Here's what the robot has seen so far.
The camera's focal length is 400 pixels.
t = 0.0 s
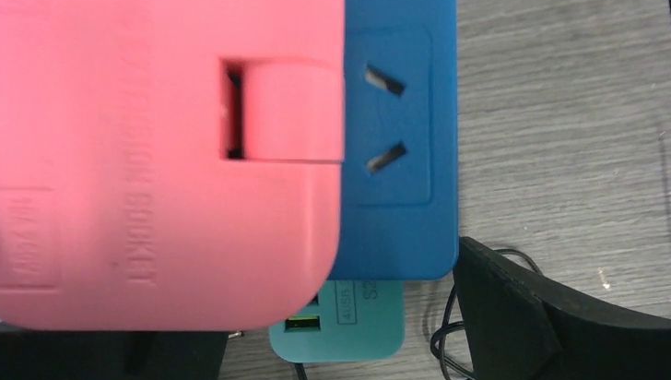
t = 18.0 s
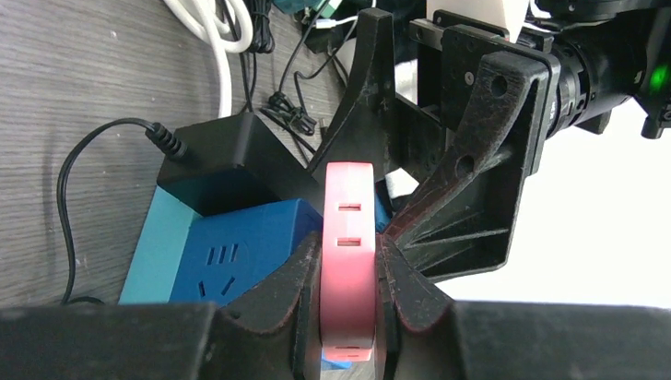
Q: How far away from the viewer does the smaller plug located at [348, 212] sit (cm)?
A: The depth is 12.5 centimetres.
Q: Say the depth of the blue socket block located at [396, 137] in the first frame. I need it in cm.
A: Looks like 8.5 centimetres.
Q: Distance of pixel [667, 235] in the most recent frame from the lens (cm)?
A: Maybe 61.7 centimetres.
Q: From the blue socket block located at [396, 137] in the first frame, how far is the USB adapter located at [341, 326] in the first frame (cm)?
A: I'd say 7.6 centimetres.
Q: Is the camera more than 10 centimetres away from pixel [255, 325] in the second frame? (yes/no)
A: no
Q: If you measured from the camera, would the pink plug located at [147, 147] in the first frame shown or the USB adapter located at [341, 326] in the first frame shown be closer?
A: The pink plug is the nearer one.
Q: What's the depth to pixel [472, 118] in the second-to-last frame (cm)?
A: That's 15.8 centimetres.
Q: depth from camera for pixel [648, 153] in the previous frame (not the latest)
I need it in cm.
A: 15.3 centimetres from the camera.
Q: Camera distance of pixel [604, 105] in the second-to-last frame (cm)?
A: Estimated at 15.3 centimetres.
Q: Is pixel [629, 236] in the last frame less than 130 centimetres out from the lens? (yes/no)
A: yes
